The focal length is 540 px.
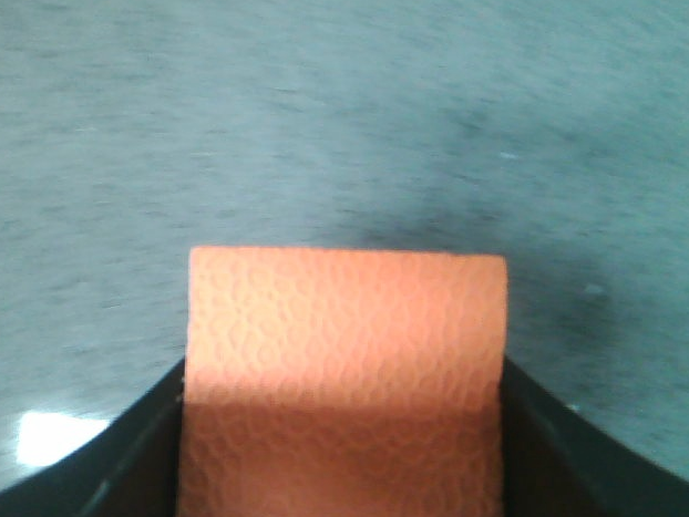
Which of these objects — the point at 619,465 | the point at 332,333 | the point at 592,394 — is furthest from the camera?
the point at 592,394

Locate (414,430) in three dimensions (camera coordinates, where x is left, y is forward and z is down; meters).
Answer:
(-0.012, 0.096, 0.030)

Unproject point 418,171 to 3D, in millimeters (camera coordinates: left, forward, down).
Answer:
(-33, 241, -39)

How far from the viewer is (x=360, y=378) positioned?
94 mm

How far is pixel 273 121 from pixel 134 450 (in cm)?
19.0

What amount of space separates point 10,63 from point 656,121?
0.956ft

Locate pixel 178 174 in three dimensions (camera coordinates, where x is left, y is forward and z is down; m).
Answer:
(0.073, 0.241, -0.037)

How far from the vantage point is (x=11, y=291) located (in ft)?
0.769

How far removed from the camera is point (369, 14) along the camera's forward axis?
0.249 meters

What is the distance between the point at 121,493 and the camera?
0.225ft

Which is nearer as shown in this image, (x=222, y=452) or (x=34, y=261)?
(x=222, y=452)

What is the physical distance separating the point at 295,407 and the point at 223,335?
0.017 metres

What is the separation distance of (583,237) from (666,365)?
2.44 inches

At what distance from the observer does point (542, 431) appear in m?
0.080

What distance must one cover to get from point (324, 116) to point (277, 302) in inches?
6.44

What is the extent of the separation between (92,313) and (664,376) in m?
0.241

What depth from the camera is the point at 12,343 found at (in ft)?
0.762

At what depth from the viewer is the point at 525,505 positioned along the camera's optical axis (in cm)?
6.5

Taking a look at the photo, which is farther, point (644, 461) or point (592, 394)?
point (592, 394)

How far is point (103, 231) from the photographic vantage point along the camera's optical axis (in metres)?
0.237

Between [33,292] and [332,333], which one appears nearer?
[332,333]

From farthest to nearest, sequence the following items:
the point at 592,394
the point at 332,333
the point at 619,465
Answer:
the point at 592,394, the point at 332,333, the point at 619,465

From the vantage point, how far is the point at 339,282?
9.7 centimetres
